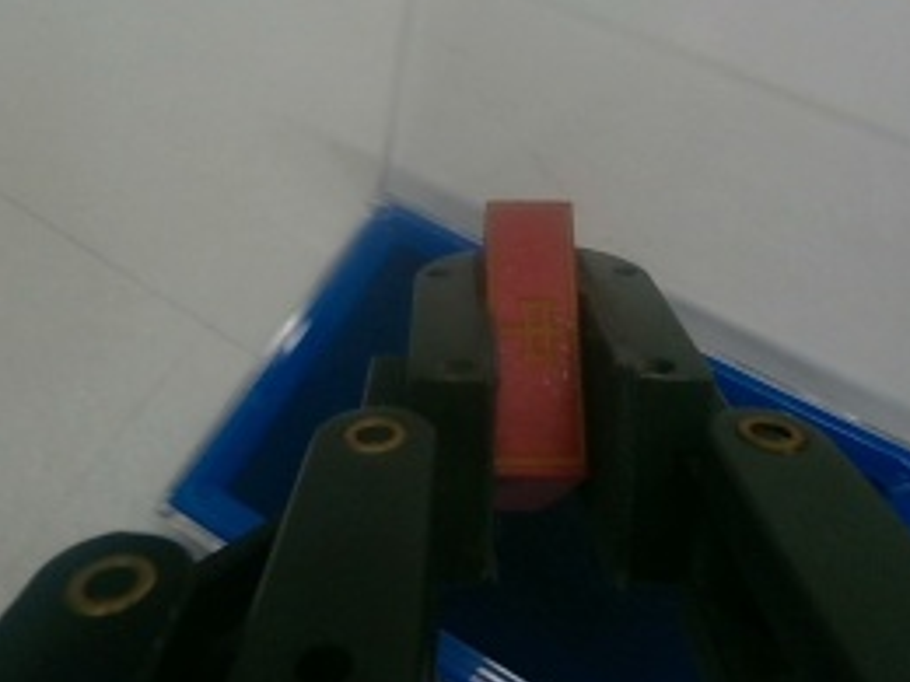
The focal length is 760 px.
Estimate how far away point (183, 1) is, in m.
0.240
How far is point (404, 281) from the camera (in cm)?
17.5
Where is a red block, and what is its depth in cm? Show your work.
Location: (526, 229)
Edges: (527, 206), (542, 506)
Size in the image = sqrt((542 - 527)^2 + (506 - 206)^2) = 300 px
True size ≈ 4.0 cm
Depth = focal length * true size / size in the image = 760 * 4.0 / 300 = 10.1 cm
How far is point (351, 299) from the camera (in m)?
0.172
